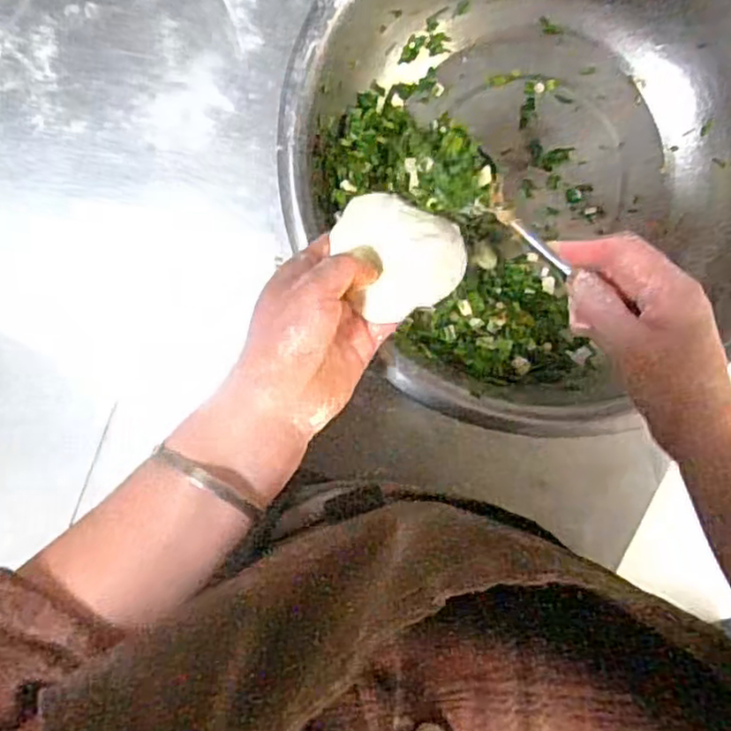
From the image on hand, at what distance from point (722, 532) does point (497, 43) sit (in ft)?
1.227

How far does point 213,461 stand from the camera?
12.42 inches

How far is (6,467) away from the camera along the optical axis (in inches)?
58.98

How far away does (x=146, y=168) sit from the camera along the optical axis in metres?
0.519

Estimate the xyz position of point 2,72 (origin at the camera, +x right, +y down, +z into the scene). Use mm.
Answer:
(-271, -218, 503)

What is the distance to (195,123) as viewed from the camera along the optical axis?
1.680 ft

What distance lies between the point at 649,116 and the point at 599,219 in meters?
0.082

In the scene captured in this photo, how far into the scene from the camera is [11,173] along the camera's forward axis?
1.690ft

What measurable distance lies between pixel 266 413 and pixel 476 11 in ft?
1.150

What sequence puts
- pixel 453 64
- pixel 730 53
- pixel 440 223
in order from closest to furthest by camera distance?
pixel 440 223, pixel 730 53, pixel 453 64

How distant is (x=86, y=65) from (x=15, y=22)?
0.198 feet

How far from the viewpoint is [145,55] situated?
1.657 ft

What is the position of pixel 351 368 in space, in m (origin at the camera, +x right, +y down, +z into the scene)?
(-0.008, 0.002, 0.369)

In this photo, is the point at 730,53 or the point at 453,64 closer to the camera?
the point at 730,53

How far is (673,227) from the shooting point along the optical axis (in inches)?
20.86

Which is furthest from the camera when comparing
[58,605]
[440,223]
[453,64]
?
[453,64]

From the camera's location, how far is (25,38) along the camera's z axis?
19.73 inches

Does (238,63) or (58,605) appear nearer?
(58,605)

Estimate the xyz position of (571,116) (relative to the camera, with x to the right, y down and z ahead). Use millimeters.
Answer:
(152, -184, 519)

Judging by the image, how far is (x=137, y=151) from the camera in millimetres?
516

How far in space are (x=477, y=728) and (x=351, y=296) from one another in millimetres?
246

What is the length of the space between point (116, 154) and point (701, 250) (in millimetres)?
438

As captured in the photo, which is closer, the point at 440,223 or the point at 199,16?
the point at 440,223
